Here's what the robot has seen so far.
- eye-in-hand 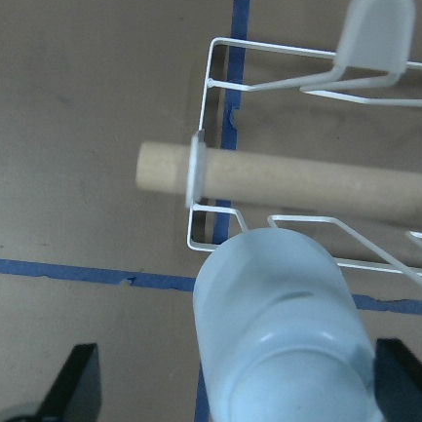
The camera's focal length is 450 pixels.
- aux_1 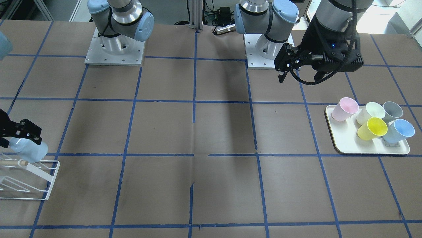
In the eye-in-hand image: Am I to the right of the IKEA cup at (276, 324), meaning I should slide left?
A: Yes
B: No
B
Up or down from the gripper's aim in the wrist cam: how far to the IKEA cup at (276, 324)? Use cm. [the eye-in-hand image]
1.5 centimetres up
